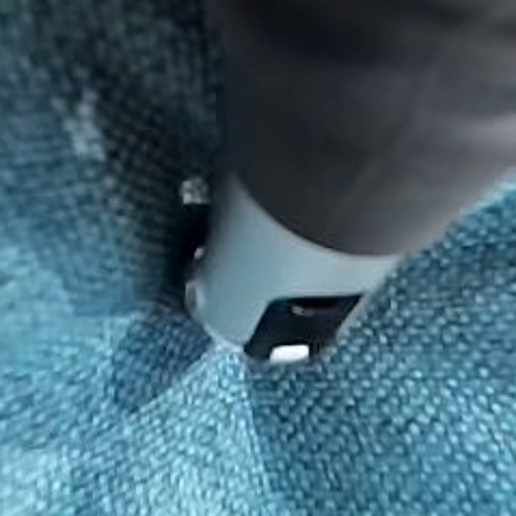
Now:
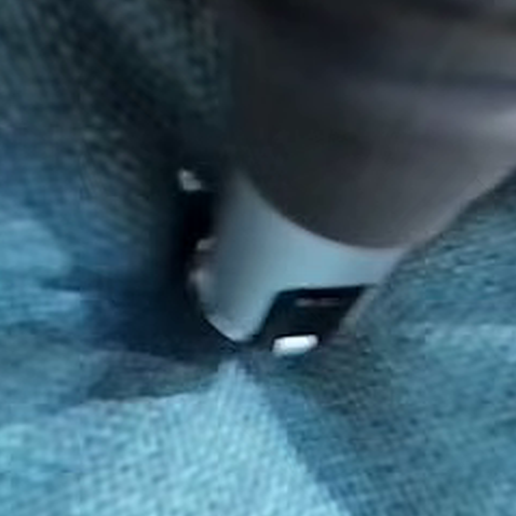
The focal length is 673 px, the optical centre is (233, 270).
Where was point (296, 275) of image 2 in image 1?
moved
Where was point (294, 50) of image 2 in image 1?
on the gripper
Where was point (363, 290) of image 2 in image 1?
on the gripper
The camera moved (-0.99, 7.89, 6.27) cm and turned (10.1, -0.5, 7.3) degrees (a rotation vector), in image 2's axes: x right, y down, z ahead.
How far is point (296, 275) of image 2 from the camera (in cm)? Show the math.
Match in image 1: it moved, so can't triangulate
Depth by eye ≈ 8.8 cm
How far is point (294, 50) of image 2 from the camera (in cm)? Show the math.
Match in image 1: it moves with the camera, so can't triangulate
Depth by eye ≈ 6.2 cm
